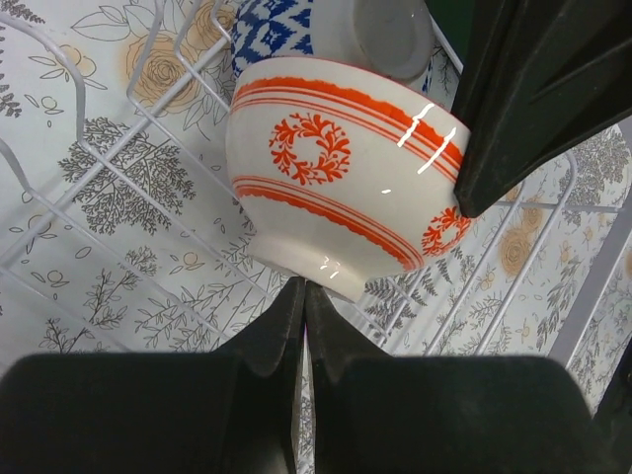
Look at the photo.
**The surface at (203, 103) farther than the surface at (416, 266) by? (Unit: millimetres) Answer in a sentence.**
It's 77 mm farther away.

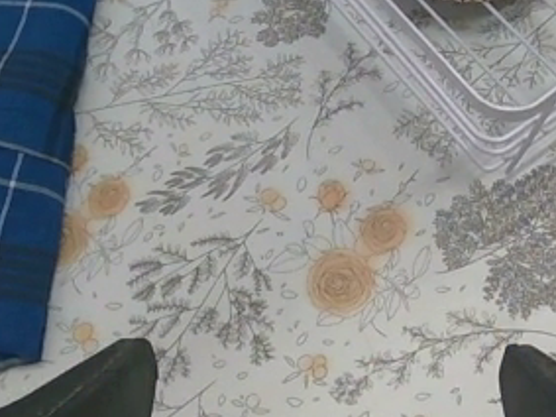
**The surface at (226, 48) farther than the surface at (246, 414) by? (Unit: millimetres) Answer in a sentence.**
It's 101 mm farther away.

